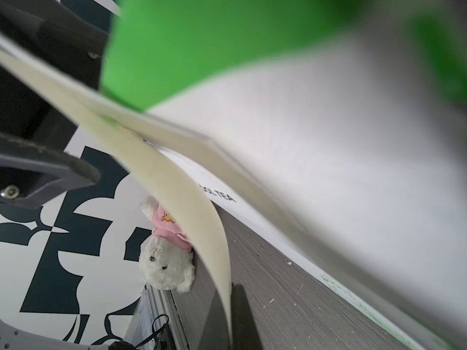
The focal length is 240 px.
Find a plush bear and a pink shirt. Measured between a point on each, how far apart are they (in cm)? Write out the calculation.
Plush bear: at (165, 259), depth ≈ 50.8 cm
Pink shirt: at (168, 230), depth ≈ 53.7 cm
Gap across the image ≈ 5.0 cm
Depth gap = 53.7 - 50.8 = 2.9 cm
Straight-line distance = √(gap across the image² + depth gap²) = √(5.0² + 2.9²) = 5.8 cm
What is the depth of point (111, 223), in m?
0.671
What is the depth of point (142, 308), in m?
0.700
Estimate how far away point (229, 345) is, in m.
0.064
